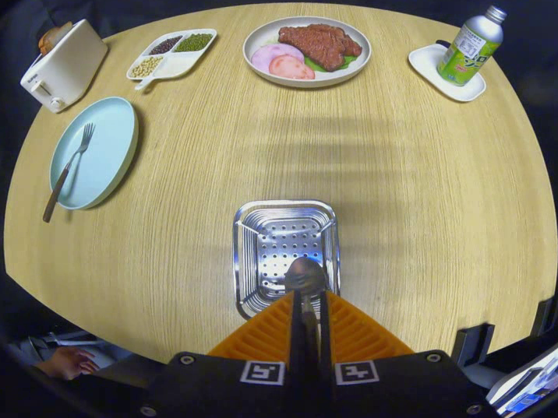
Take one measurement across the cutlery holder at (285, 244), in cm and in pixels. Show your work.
Real span ≈ 11.2 cm
Edges: (233, 261), (339, 256)
Apparent span = √((339 - 233)² + (261 - 256)²) = 106 px
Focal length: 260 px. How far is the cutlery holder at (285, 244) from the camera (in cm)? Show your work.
Distance from the camera = focal length × real span / apparent span = 260 × 11.2 / 106 = 27.5 cm
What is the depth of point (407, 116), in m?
0.328
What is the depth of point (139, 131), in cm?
31.6
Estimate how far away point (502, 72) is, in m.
0.386
